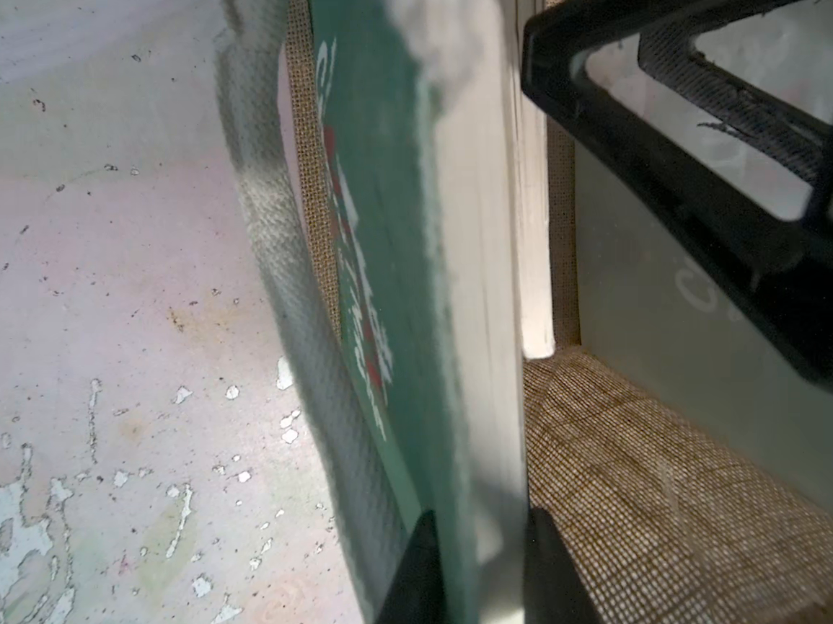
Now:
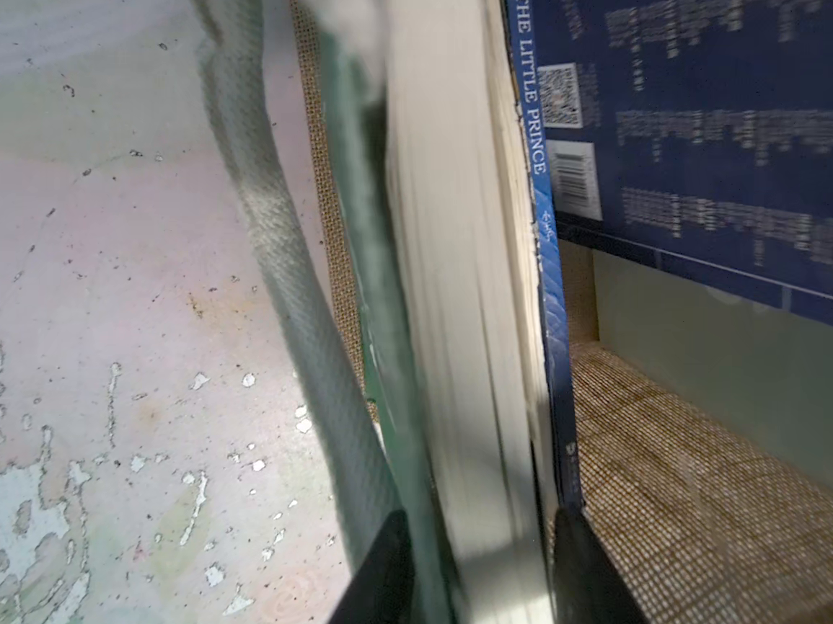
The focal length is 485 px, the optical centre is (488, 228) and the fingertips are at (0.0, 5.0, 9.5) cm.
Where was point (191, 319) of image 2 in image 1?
[172, 333]
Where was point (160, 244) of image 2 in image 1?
[138, 259]
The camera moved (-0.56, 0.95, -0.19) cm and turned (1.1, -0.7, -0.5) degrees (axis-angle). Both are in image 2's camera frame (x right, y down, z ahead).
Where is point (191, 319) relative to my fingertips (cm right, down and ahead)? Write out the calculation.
Same point in image 1: (172, 333)
Lens distortion: small
Corrected for the turn = (172, 333) rotated by (-1.1, 0.7, 0.5) degrees = (178, 339)
Disparity in y = 339 - 319 = 20 px
Pixels from centre = 339 - 228 = 111 px
Depth = (focal length * move down - pixels from centre * move ahead) / disparity = (485 * 0.95 - 111 * (-0.19)) / 20 = (460.75 - (-21.09)) / 20 = 481.84 / 20 = 24.1 cm
Right of the camera ~ -14.8 cm
Down from the camera ~ 4.2 cm
Offset = (right, down, depth) - fingertips = (-14.8, 4.2, 24.1) - (0.0, 5.0, 9.5) = (-14.8, -0.8, 14.6) cm
If I closed now, would that point be between the fingertips? no
